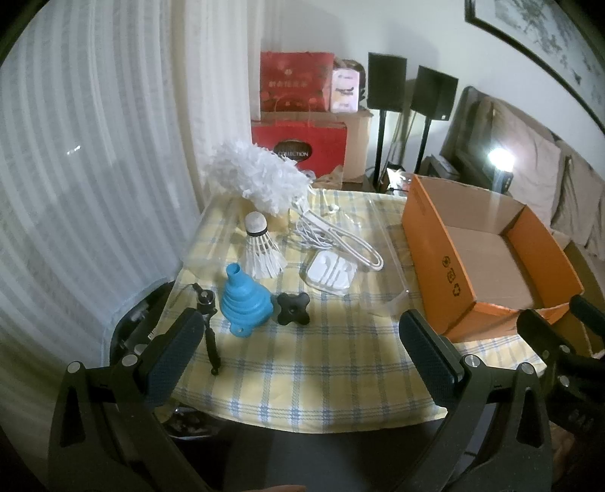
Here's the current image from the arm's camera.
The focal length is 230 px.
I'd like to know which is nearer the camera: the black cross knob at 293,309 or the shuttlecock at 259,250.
I'd say the black cross knob.
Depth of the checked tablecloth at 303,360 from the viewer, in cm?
22 cm or so.
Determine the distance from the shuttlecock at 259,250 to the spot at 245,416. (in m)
The distance is about 0.19 m.
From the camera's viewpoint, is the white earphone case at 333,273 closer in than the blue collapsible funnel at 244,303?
no
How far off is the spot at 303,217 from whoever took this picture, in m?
I'd estimate 0.33 m.
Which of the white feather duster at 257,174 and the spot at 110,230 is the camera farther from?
The spot at 110,230 is more distant.
